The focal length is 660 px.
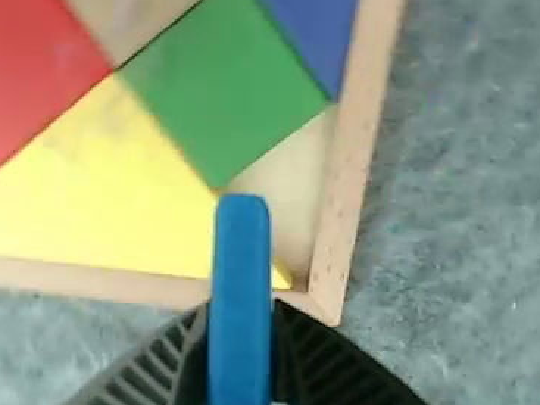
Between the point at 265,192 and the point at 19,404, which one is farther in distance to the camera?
the point at 19,404

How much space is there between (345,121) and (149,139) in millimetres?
47

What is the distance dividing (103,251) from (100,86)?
1.64 inches

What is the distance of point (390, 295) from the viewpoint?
181 mm

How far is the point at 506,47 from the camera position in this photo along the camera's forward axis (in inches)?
6.20

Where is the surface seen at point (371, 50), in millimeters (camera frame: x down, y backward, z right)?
(-34, -150, 23)

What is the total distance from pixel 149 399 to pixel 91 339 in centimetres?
10.0

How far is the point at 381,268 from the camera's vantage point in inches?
7.04

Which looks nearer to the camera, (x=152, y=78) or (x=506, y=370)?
(x=152, y=78)

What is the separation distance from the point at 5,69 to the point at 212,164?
51 mm

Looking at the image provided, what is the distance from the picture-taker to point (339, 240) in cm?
16.6

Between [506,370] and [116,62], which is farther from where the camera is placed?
[506,370]

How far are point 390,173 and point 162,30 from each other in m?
0.07

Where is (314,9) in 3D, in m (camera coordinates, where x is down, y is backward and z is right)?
(-0.043, -0.152, 0.010)

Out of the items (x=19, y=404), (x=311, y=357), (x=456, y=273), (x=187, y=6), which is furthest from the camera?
(x=19, y=404)

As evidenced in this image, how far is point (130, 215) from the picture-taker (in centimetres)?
16.7

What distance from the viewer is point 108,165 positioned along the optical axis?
6.42 inches

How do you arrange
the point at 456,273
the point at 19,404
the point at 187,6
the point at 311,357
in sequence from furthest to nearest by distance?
the point at 19,404 > the point at 456,273 > the point at 187,6 > the point at 311,357

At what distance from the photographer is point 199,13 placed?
15.3 cm

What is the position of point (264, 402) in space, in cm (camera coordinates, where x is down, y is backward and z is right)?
(3.3, -11.0, -0.1)

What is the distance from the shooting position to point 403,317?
0.18 metres

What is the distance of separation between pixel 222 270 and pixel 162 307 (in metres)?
0.08

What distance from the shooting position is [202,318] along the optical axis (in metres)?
0.12
